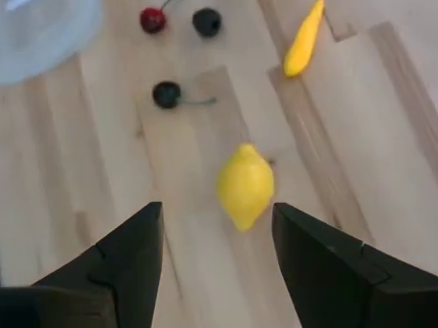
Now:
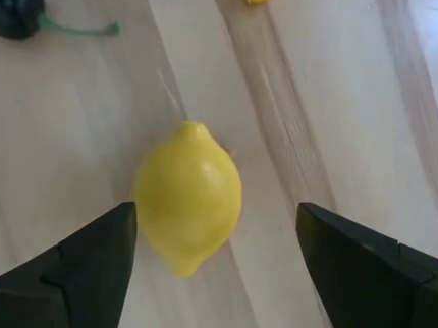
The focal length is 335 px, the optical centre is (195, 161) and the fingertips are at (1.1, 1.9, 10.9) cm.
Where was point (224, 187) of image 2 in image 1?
[260, 178]
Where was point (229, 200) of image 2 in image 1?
[263, 185]
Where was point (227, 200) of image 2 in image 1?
[262, 185]
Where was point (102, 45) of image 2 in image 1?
[207, 108]
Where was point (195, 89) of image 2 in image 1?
[257, 129]
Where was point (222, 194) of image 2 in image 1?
[259, 182]
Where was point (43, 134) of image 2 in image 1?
[178, 156]
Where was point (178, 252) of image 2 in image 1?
[239, 213]
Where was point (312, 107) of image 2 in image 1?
[335, 136]
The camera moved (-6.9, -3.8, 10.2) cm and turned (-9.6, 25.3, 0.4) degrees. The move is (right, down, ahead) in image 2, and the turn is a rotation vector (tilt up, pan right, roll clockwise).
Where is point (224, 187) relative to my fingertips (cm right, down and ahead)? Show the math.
In image 1: (260, 178)
Lens distortion: small
Corrected for the turn = (260, 178) rotated by (9.6, -25.3, -0.4) degrees = (109, 121)
Disparity in x = 109 - 224 = -115 px
Pixels from centre = 109 - 195 = -86 px
Depth = (focal length · move right - pixels from centre · move ahead) / disparity = (335 · (-6.9) - (-86) · 10.2) / (-115) = (-2311.5 - (-877.2)) / (-115) = -1434.3 / (-115) = 12.5 cm
Right of the camera = (x - centre x) · depth / focal length = (224 - 195) · 12.5 / 335 = 1.1 cm
Down from the camera = (y - centre y) · depth / focal length = (187 - 161) · 12.5 / 335 = 1.0 cm
From the fingertips = (right, down, depth) - fingertips = (1.1, 1.0, 12.5) - (1.1, 1.9, 10.9) = (0.0, -0.9, 1.6) cm
Between the fingers? no
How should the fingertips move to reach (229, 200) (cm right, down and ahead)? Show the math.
In image 1: (263, 185)
Lens distortion: small
Corrected for the turn = (263, 185) rotated by (9.6, -25.3, -0.4) degrees = (112, 128)
Disparity in x = 112 - 229 = -117 px
Pixels from centre = 112 - 195 = -83 px
Depth = (focal length · move right - pixels from centre · move ahead) / disparity = (335 · (-6.9) - (-83) · 10.2) / (-117) = (-2311.5 - (-846.6)) / (-117) = -1464.9 / (-117) = 12.5 cm
Right of the camera = (x - centre x) · depth / focal length = (229 - 195) · 12.5 / 335 = 1.3 cm
Down from the camera = (y - centre y) · depth / focal length = (200 - 161) · 12.5 / 335 = 1.5 cm
From the fingertips = (right, down, depth) - fingertips = (1.3, 1.5, 12.5) - (1.1, 1.9, 10.9) = (0.2, -0.4, 1.6) cm
Between the fingers? no
